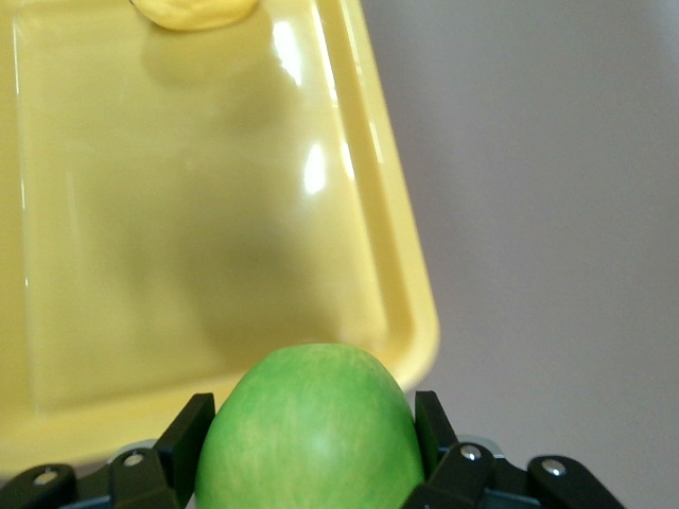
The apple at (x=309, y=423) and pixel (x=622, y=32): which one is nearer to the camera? the apple at (x=309, y=423)
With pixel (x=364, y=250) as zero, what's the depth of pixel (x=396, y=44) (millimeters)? 40 millimeters
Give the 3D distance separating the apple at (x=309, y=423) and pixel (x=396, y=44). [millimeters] 289 millimeters
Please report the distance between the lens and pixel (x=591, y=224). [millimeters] 290 millimeters
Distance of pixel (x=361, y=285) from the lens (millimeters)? 264 millimeters
